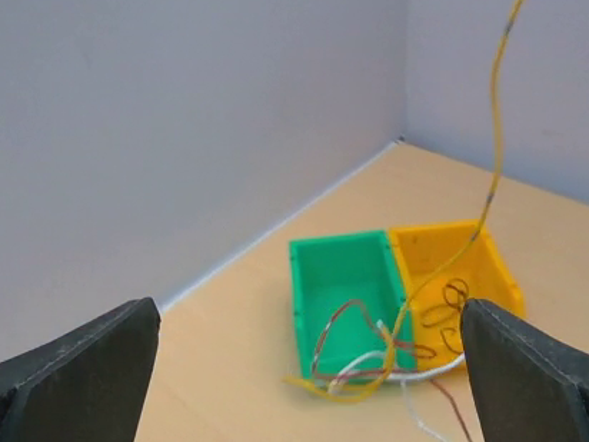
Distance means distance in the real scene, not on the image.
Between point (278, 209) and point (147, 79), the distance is 29.7 centimetres.
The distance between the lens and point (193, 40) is 63.1 centimetres.
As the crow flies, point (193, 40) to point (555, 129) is 54.2 centimetres.
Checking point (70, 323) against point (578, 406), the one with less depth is point (578, 406).
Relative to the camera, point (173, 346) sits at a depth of 67.1 centimetres.
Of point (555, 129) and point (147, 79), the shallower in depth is point (147, 79).
